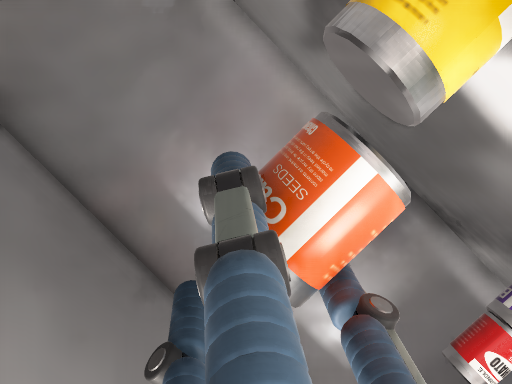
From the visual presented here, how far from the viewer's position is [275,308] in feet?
0.24

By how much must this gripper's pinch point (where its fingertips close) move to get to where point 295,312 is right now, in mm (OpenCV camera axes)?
(57, 144, 454)

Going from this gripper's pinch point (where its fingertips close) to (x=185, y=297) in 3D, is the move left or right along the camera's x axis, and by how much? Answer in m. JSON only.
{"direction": "left", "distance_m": 0.028}

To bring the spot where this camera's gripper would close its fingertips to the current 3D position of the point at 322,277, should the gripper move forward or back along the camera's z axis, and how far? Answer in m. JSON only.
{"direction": "back", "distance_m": 0.018}

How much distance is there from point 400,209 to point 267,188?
0.05 metres

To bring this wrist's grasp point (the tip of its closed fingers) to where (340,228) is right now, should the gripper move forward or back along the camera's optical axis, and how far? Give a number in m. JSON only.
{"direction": "back", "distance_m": 0.027}

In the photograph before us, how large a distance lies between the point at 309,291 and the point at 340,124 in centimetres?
6.0

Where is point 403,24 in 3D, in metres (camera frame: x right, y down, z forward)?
(0.045, -0.051, 0.133)

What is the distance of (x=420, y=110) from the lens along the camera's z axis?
0.470ft

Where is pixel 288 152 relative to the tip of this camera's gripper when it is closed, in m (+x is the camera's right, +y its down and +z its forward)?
(0.012, -0.041, -0.017)

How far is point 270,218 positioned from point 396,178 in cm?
4.4

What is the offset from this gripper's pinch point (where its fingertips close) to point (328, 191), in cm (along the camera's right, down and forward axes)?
(2.5, -2.8, -2.9)

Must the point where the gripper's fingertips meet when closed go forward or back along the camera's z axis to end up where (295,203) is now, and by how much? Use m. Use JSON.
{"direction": "back", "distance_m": 0.027}

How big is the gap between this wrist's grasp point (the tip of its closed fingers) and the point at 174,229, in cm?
46.0

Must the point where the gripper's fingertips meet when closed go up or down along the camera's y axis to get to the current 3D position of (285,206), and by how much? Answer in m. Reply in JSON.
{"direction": "up", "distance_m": 0.023}

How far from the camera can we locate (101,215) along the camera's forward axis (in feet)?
2.03

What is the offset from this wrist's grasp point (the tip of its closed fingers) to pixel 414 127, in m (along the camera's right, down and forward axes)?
(0.137, -0.083, 0.205)

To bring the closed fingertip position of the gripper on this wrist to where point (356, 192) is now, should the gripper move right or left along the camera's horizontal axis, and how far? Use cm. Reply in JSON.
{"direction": "right", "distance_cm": 3.4}

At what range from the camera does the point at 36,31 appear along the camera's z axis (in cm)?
59.4

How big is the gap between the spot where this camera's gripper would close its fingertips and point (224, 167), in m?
0.04
